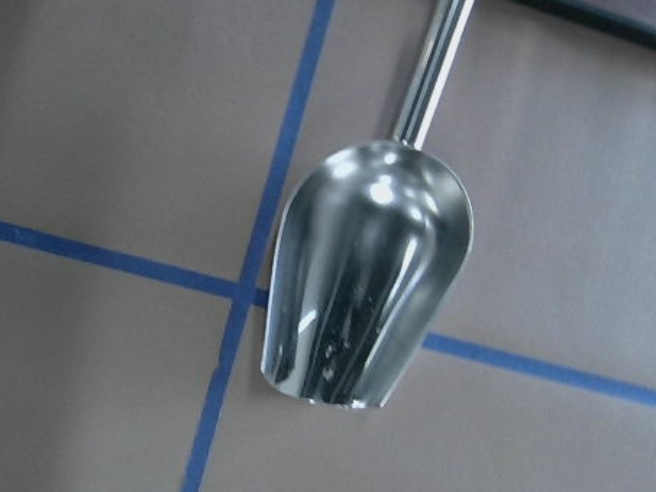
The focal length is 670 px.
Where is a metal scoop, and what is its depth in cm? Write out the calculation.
Pixel: (374, 240)
Opposite edges: (338, 153), (471, 224)
Size in the image = sqrt((471 - 338)**2 + (224 - 153)**2) = 151 px
Physical size ~ 7.5 cm
Depth = focal length * physical size / size in the image = 670 * 7.5 / 151 = 33.3 cm
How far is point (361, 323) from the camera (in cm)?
34.6
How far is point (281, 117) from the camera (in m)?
0.366
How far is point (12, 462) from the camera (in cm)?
35.6
